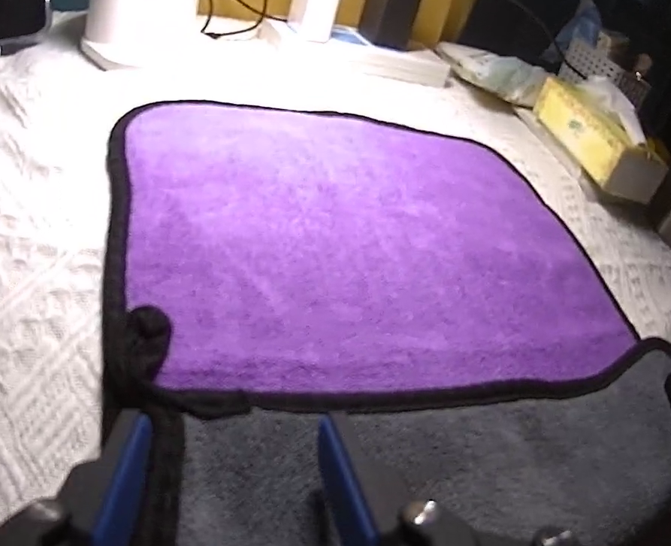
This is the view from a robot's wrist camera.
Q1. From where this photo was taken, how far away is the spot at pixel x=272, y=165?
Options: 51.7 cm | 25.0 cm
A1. 25.0 cm

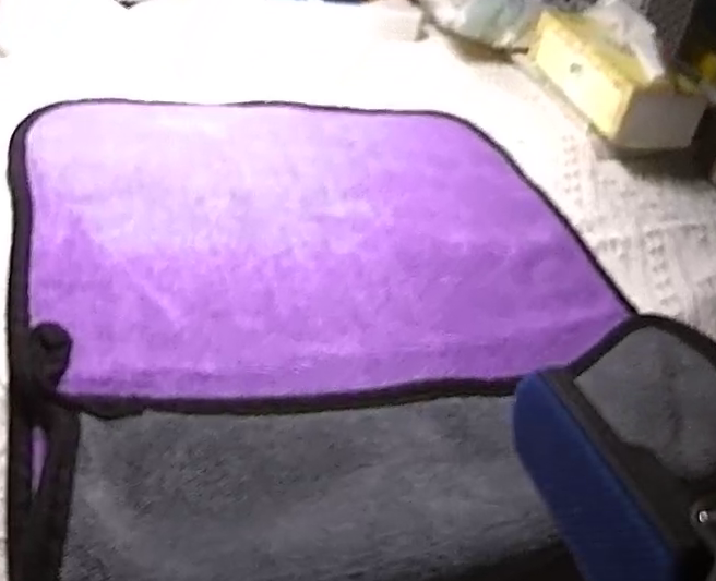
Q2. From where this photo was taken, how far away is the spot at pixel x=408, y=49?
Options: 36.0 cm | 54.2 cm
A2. 54.2 cm

